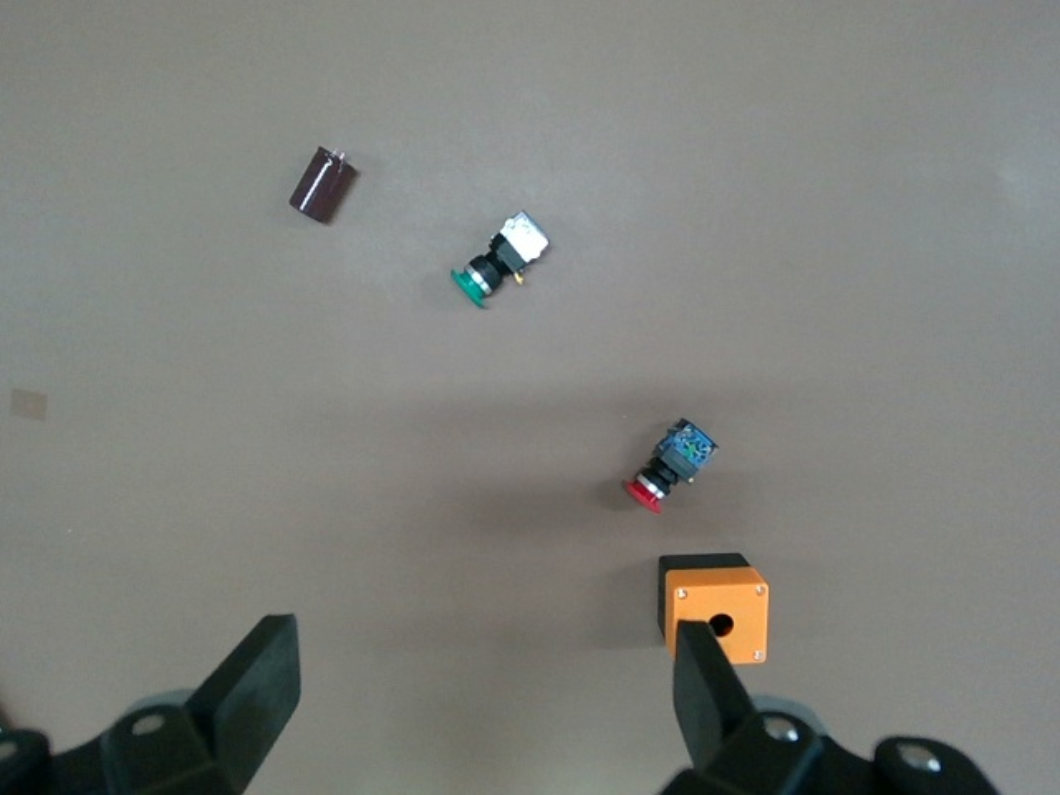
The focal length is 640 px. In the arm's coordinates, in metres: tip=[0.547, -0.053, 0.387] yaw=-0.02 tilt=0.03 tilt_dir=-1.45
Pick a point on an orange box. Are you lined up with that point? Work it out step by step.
Orange box: pixel (716, 610)
Spot straight below the gripper: (515, 405)
Error right in the picture ≈ 0.161 m
Error up in the picture ≈ -0.161 m
Picture right, in the arm's axes = (cos(yaw), sin(yaw)) = (cos(-0.02), sin(-0.02)) = (1.000, -0.020)
Picture up, in the arm's axes = (-sin(yaw), cos(yaw)) = (0.020, 1.000)
Move = error right × picture right + error up × picture up = 0.161 × (1.000, -0.020) + (-0.161) × (0.020, 1.000) = (0.158, -0.164) m
New position = tip + move = (0.547, -0.053) + (0.158, -0.164) = (0.705, -0.217) m
Distance to move = √(0.158² + (-0.164)²) = 0.228 m
Lined up (within 0.02 m)? 0.228 ≥ 0.02, so no
